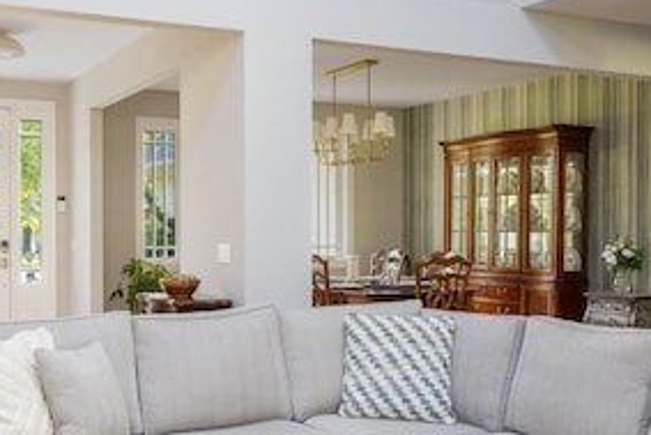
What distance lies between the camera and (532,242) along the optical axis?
8091mm

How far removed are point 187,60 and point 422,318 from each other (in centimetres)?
257

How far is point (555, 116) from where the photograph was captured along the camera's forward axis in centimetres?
832

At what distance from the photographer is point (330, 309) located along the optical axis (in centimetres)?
423

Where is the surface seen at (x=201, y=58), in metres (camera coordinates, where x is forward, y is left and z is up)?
(5.62, 0.71, 0.92)

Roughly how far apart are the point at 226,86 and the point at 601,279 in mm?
3938

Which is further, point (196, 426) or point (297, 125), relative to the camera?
point (297, 125)

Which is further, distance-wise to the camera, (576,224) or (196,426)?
(576,224)

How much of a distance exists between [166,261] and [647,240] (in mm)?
4577

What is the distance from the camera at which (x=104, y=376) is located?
134 inches

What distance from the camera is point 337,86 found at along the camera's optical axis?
30.0ft

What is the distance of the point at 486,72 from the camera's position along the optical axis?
8.08 m

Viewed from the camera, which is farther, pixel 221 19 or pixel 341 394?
pixel 221 19

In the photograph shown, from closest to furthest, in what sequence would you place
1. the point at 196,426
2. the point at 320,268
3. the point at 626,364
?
the point at 626,364 < the point at 196,426 < the point at 320,268

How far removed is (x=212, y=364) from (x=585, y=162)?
4.96m

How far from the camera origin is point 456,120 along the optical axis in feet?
32.1

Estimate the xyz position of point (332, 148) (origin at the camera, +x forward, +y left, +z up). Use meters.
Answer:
(7.98, -0.07, 0.57)

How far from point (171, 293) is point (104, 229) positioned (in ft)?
14.1

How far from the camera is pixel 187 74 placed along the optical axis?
5.90 metres

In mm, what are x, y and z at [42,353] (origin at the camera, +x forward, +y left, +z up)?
(3280, 928, -448)

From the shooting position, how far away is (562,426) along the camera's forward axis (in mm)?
3312

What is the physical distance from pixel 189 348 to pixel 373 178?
6.82 meters

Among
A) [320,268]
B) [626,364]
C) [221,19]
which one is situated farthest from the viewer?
[320,268]
